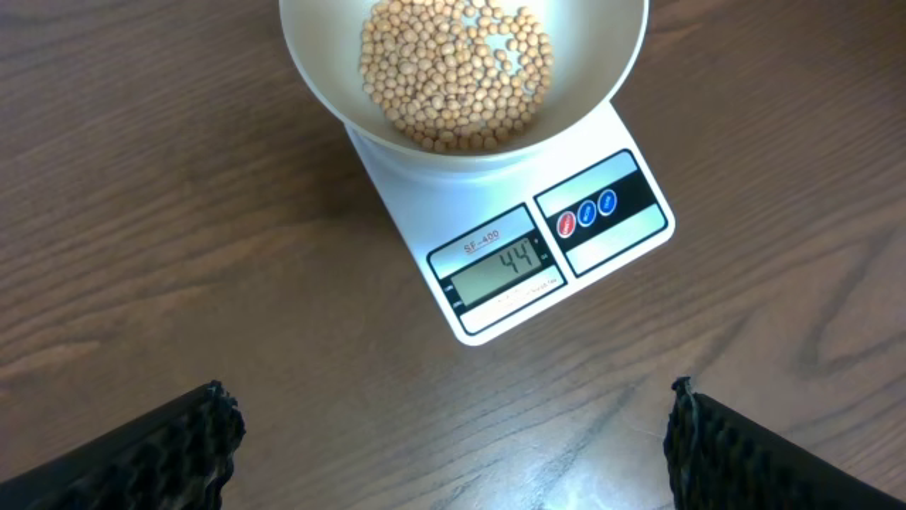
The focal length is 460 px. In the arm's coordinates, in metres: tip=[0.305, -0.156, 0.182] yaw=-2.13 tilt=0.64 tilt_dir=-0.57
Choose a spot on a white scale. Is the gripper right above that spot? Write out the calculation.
White scale: pixel (517, 234)
Where the gripper would land: (452, 368)
Error right in the image ≈ 0.037 m
Error up in the image ≈ 0.079 m
Image right, in the arm's axes = (cos(yaw), sin(yaw)) = (cos(-2.13), sin(-2.13)) = (-0.531, -0.848)
Image up, in the arm's axes = (-sin(yaw), cos(yaw)) = (0.848, -0.531)
Move = error right * image right + error up * image up = 0.037 * (-0.531, -0.848) + 0.079 * (0.848, -0.531) = (0.047, -0.073) m
Goal = tip + move = (0.305, -0.156) + (0.047, -0.073) = (0.352, -0.229) m
Length of the move = sqrt(0.047^2 + (-0.073)^2) = 0.087 m
Lined up (within 0.02 m)? 0.087 >= 0.02, so no
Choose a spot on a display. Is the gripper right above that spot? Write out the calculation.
Display: pixel (514, 262)
Where the gripper would land: (452, 368)
Error right in the image ≈ 0.035 m
Error up in the image ≈ 0.062 m
Image right, in the arm's axes = (cos(yaw), sin(yaw)) = (cos(-2.13), sin(-2.13)) = (-0.531, -0.848)
Image up, in the arm's axes = (-sin(yaw), cos(yaw)) = (0.848, -0.531)
Move = error right * image right + error up * image up = 0.035 * (-0.531, -0.848) + 0.062 * (0.848, -0.531) = (0.034, -0.063) m
Goal = tip + move = (0.305, -0.156) + (0.034, -0.063) = (0.339, -0.219) m
Length of the move = sqrt(0.034^2 + (-0.063)^2) = 0.072 m
Lined up (within 0.02 m)? 0.072 >= 0.02, so no
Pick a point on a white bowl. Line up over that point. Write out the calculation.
White bowl: pixel (596, 27)
Where the gripper would land: (452, 368)
Error right in the image ≈ 0.072 m
Error up in the image ≈ 0.176 m
Image right, in the arm's axes = (cos(yaw), sin(yaw)) = (cos(-2.13), sin(-2.13)) = (-0.531, -0.848)
Image up, in the arm's axes = (-sin(yaw), cos(yaw)) = (0.848, -0.531)
Move = error right * image right + error up * image up = 0.072 * (-0.531, -0.848) + 0.176 * (0.848, -0.531) = (0.111, -0.155) m
Goal = tip + move = (0.305, -0.156) + (0.111, -0.155) = (0.416, -0.311) m
Length of the move = sqrt(0.111^2 + (-0.155)^2) = 0.191 m
Lined up before moving (within 0.02 m)? 0.191 >= 0.02, so no
